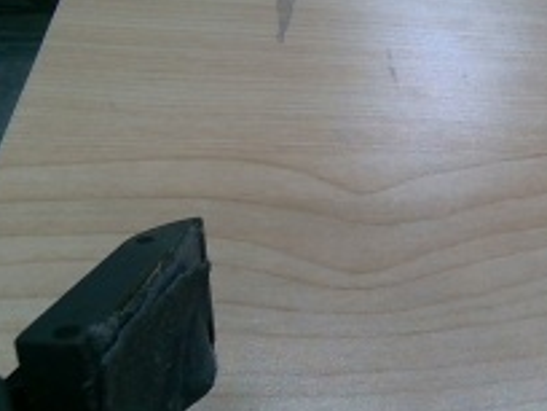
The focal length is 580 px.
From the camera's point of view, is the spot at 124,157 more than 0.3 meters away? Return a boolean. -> false
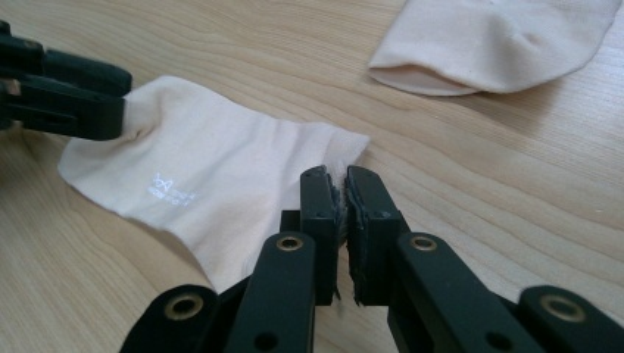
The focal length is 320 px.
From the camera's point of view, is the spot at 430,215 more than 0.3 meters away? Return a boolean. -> false
